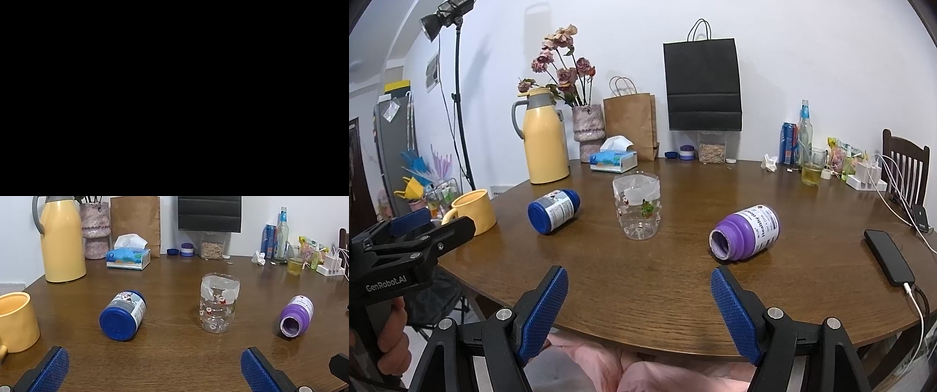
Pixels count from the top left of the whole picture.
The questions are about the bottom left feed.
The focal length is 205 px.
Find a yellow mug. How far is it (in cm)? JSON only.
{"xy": [10, 322], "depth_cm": 26.1}
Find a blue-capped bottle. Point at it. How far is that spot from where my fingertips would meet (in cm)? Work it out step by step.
Where the fingertips would meet: at (153, 341), depth ≈ 13.1 cm
Blue-capped bottle: at (122, 315), depth ≈ 30.6 cm
Ahead = object depth − fingertip depth = 30.6 − 13.1 = 17.5 cm
Right of the fingertips ≈ -4.7 cm
Down from the fingertips ≈ 0.5 cm
Straight-line distance = √(ahead² + right² + down²) = √(17.5² + (-4.7)² + 0.5²) = 18.1 cm
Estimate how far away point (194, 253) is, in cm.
89.7
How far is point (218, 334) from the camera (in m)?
0.343
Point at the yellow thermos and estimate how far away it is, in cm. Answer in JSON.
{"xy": [61, 233], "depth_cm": 52.6}
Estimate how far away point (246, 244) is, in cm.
88.9
